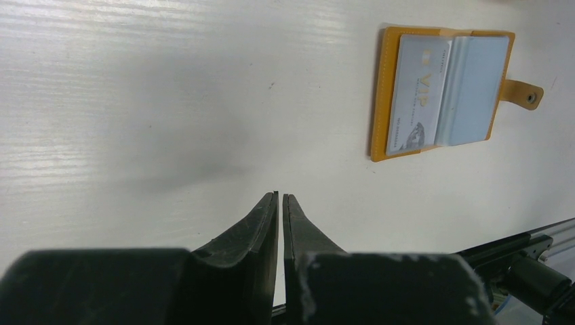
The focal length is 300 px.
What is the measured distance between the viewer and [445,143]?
271 millimetres

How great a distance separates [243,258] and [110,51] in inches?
5.65

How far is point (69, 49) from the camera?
14.4cm

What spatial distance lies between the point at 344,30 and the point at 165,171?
153mm

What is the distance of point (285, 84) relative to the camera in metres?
0.20

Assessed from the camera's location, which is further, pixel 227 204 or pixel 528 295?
pixel 528 295

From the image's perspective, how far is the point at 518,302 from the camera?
0.50 meters

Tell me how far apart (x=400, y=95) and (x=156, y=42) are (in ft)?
0.57

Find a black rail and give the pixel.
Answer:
(536,257)

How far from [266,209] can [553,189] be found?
0.50 m

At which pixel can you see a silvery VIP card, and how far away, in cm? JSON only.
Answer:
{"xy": [415, 95], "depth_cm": 23.7}

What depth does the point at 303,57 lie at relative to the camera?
19.7 cm

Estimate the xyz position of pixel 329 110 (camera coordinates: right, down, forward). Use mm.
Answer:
(28, -42, 219)

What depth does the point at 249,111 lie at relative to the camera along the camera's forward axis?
194mm

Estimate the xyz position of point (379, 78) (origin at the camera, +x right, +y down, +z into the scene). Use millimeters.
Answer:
(66, -66, 220)

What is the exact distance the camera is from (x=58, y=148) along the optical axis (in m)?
0.16

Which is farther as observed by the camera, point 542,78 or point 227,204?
point 542,78

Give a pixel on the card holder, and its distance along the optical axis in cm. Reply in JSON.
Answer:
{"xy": [441, 91], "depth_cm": 25.0}

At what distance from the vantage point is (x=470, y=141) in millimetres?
284

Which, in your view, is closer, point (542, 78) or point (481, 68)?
point (481, 68)
